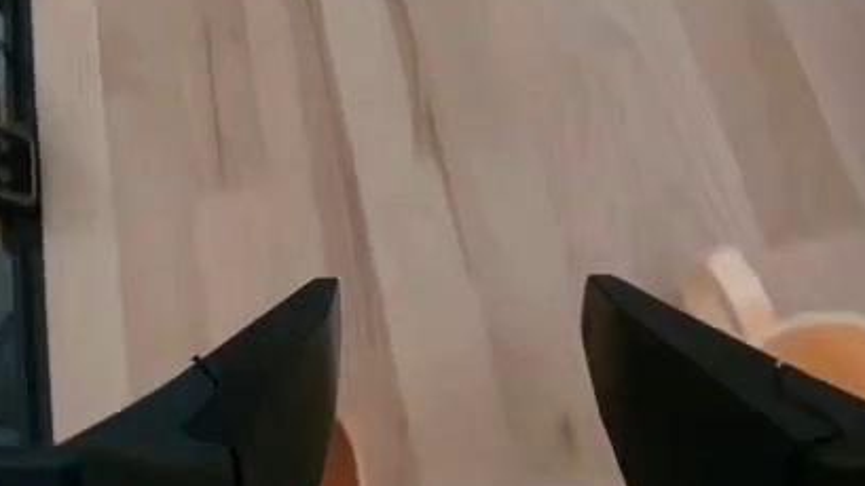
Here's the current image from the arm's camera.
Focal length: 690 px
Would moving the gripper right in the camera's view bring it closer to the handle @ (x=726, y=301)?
yes
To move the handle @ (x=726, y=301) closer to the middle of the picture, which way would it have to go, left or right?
left
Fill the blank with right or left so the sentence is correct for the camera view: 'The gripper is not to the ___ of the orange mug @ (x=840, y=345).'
right
